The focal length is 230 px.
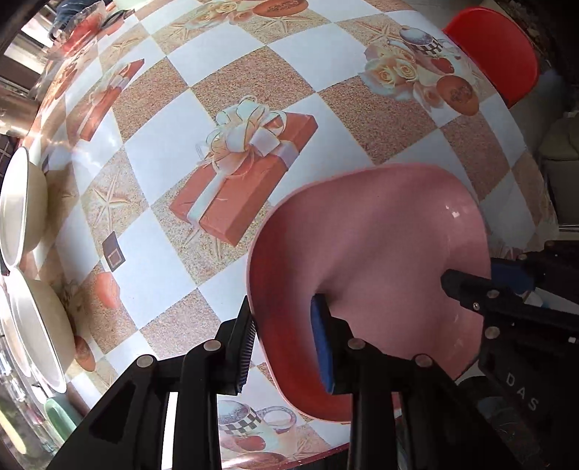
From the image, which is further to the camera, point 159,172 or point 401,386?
point 159,172

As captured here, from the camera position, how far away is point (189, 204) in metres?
0.134

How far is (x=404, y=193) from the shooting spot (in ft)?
0.388

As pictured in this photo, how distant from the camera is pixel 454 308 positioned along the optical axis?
11.6 centimetres

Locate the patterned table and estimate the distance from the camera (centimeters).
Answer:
[230,104], 13.0 centimeters

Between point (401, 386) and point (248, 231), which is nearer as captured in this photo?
point (401, 386)

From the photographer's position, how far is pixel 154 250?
0.136 metres

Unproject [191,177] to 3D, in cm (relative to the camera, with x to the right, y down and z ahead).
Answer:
(-6.2, -3.7, 13.3)

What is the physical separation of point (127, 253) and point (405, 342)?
0.659 feet

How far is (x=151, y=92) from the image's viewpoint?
131 mm

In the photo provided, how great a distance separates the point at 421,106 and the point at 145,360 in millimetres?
209

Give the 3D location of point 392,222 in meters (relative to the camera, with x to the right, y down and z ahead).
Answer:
(0.058, -0.007, 0.120)

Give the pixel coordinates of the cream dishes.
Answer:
[23,207]

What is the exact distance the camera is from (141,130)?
131 mm

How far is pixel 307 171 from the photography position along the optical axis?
0.131 m

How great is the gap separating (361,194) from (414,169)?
36 mm

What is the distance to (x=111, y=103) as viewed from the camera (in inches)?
5.13

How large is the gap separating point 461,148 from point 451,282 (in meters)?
0.098
